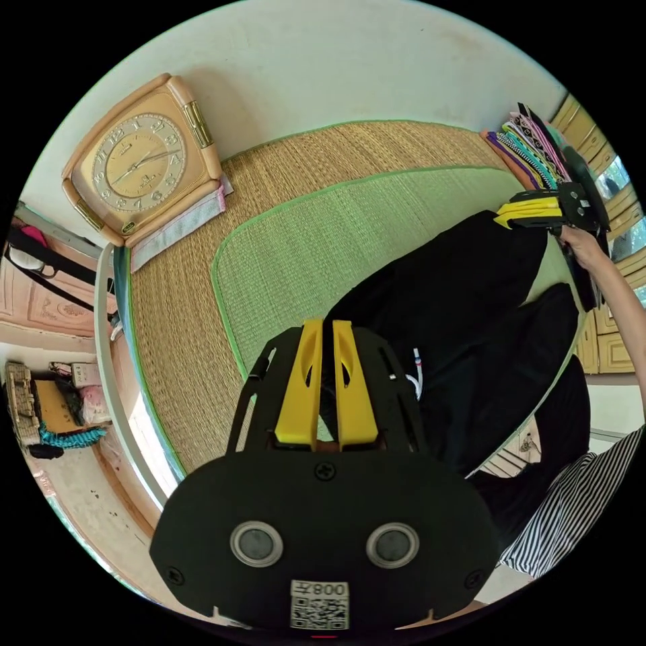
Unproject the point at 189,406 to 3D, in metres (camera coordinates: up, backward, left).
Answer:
(-0.162, -0.321, 0.291)

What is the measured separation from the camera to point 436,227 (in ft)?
1.16

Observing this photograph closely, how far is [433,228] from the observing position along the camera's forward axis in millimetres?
354

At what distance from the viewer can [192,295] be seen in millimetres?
345

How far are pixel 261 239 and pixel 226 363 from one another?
0.26m

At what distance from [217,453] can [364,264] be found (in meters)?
0.49

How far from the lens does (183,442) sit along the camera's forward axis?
310 mm

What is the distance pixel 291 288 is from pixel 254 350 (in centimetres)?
13.5

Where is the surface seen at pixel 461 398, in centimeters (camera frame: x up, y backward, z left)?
(-13.1, -29.6, -26.0)

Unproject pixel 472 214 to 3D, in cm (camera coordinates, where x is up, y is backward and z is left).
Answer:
(30.0, -35.2, -38.4)

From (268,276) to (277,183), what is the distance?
9.87 inches

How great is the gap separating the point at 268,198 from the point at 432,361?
19.20 inches

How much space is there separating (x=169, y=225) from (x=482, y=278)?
2.519 ft

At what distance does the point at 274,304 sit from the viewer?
1.119 ft

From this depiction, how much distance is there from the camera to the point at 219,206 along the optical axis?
1.112 feet

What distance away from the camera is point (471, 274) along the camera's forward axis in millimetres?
328

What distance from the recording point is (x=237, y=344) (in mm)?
334

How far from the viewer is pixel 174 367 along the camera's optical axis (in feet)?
1.08
